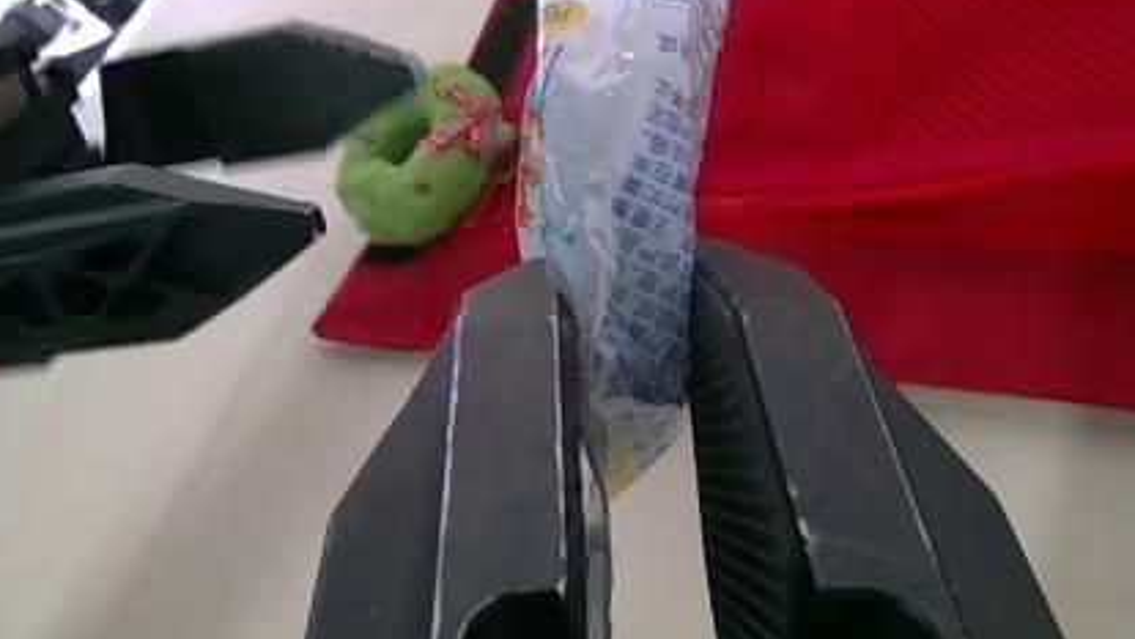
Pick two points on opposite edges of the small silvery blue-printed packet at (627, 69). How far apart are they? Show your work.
Real span ≈ 1.5 cm
Edges: (539, 60), (710, 79)
Apparent span = sqrt((710 - 539)^2 + (79 - 60)^2) = 172 px
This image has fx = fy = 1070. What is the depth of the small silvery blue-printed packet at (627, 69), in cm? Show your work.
Depth = focal length * real span / apparent span = 1070 * 1.5 / 172 = 9.3 cm
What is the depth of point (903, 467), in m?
0.066
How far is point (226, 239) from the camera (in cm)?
17.4
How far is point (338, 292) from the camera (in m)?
0.366
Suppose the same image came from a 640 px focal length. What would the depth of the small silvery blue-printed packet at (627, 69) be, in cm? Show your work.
Depth = focal length * real span / apparent span = 640 * 1.5 / 172 = 5.6 cm
